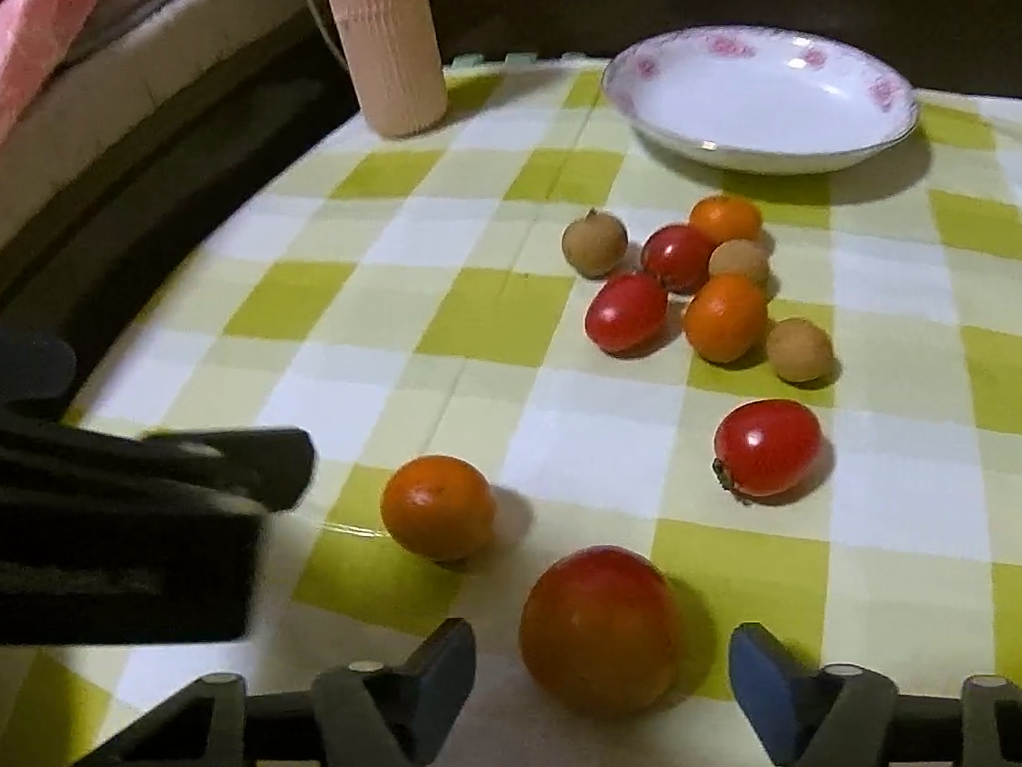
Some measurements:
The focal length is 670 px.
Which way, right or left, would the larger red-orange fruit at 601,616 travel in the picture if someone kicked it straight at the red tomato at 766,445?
Right.
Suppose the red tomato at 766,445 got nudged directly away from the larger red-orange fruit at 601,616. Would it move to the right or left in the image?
Right.
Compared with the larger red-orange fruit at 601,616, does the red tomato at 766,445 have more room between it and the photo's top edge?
No.
